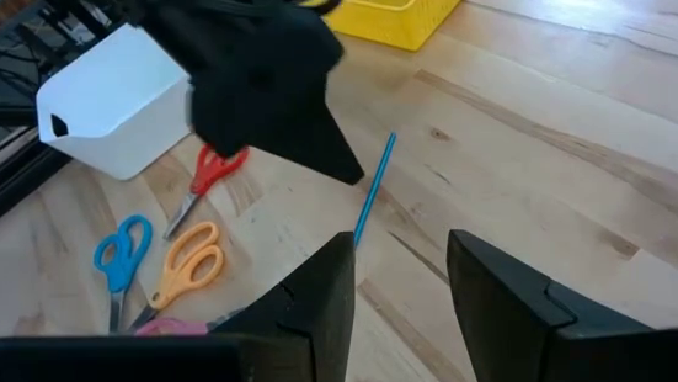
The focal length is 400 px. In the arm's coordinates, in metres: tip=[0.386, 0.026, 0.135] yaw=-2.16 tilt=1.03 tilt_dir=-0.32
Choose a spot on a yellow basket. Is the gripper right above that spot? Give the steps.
Yellow basket: pixel (417, 0)
Spot straight below the gripper: (495, 360)
Error right in the picture ≈ -0.009 m
Error up in the picture ≈ 0.272 m
Picture right, in the arm's axes = (cos(yaw), sin(yaw)) = (cos(-2.16), sin(-2.16)) = (-0.556, -0.831)
Picture up, in the arm's axes = (-sin(yaw), cos(yaw)) = (0.831, -0.556)
Move = error right · picture right + error up · picture up = -0.009 · (-0.556, -0.831) + 0.272 · (0.831, -0.556) = (0.231, -0.144) m
New position = tip + move = (0.386, 0.026) + (0.231, -0.144) = (0.617, -0.118) m
Distance to move = √(0.231² + (-0.144)²) = 0.272 m
Lined up (within 0.02 m)? 0.272 ≥ 0.02, so no
